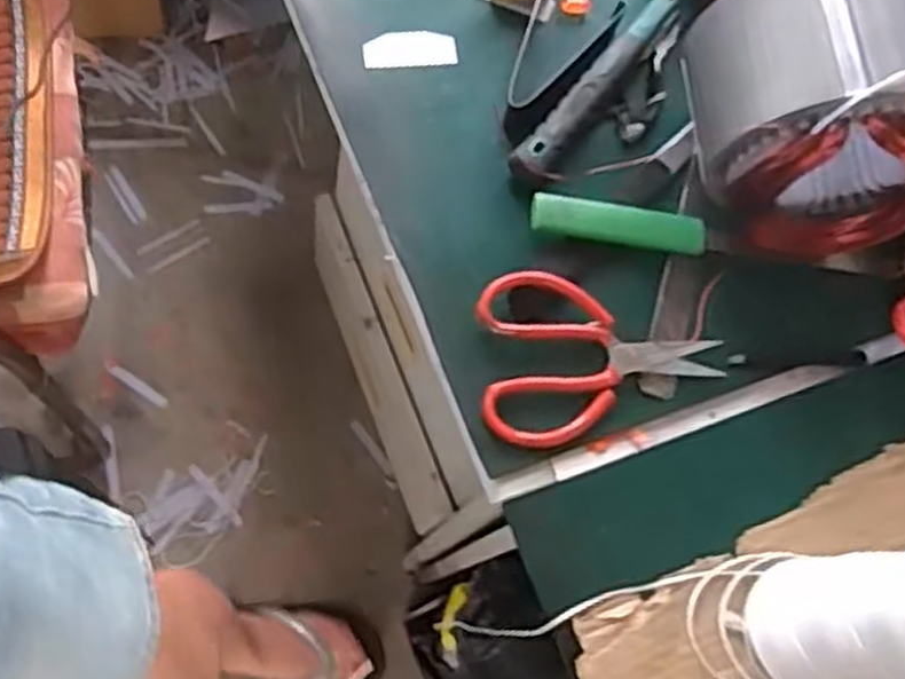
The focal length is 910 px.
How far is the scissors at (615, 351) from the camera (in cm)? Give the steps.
Opposite edges: (496, 380), (719, 379)
True size parallel to the image plane ≈ 14.3 cm
Size in pixels = √((719 − 496)² + (380 − 379)²) = 223 px
Depth = focal length × true size / size in pixels = 910 × 14.3 / 223 = 58.4 cm
